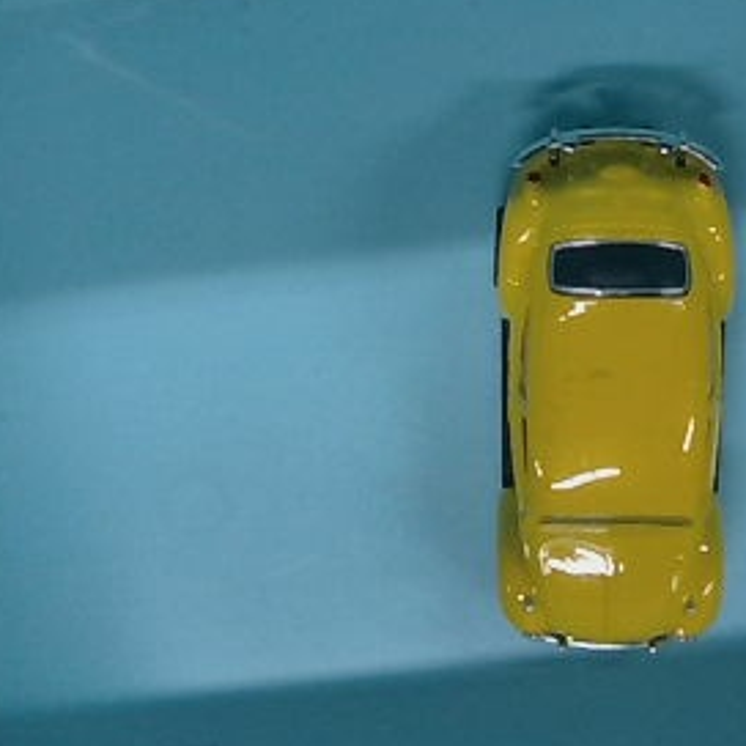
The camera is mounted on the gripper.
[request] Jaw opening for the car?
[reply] The estimated width of the car is 4 cm.
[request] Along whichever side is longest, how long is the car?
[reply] Along its longest axis, the car measures 10 cm.
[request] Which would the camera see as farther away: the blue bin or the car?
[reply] Of the blue bin and the car, the more distant from the viewpoint is the blue bin.
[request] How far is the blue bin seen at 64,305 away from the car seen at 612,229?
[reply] Taking depth into account, the blue bin seen at 64,305 and the car seen at 612,229 are 12 cm apart.
